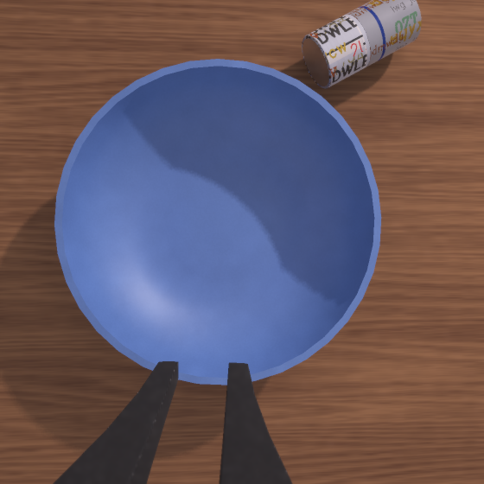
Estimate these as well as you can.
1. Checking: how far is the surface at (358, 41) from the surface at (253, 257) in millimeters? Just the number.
110
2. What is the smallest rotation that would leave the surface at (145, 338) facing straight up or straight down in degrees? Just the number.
61
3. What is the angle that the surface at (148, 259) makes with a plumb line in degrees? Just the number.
64
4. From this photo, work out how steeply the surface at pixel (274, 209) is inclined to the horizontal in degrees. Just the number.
0
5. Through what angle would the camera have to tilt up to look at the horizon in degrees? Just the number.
86
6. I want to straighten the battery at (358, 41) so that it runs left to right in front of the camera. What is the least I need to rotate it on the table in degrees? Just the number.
29
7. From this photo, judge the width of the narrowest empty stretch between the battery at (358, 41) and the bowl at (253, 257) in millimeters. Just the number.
20
